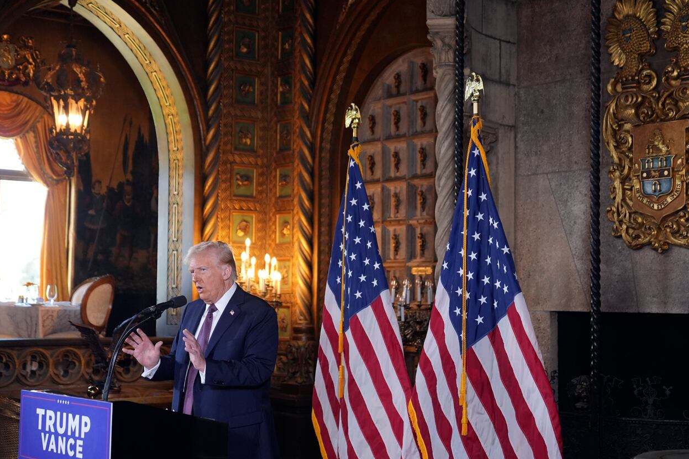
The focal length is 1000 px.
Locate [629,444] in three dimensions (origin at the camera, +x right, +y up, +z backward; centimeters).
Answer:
(163, -123, -573)

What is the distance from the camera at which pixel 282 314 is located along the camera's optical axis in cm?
914

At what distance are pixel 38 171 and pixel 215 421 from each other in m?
10.2

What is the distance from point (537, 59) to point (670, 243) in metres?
1.65

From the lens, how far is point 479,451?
5.02 meters

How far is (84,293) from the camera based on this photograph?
1076 centimetres

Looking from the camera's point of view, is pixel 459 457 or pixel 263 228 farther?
pixel 263 228

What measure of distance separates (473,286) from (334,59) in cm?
412

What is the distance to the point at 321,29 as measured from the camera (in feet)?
29.8

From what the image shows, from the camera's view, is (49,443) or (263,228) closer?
(49,443)

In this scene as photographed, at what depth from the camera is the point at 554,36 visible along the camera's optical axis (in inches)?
272

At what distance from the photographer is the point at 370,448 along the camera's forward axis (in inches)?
223

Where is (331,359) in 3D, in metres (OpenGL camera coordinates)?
(-0.08, -0.78, -6.00)

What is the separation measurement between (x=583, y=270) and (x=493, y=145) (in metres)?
1.05

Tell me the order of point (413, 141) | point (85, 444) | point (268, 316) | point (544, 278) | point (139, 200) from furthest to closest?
point (139, 200)
point (413, 141)
point (544, 278)
point (268, 316)
point (85, 444)

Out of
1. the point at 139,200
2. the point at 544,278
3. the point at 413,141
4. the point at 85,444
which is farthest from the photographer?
the point at 139,200

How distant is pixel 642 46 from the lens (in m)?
6.38

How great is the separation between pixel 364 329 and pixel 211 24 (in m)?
4.46

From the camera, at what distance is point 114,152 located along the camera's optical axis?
13.0 metres

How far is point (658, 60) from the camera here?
6326mm

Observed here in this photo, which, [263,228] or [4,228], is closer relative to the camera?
[263,228]

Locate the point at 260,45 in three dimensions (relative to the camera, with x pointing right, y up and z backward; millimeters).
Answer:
(-801, 1750, -9466)

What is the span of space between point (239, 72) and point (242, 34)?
37cm
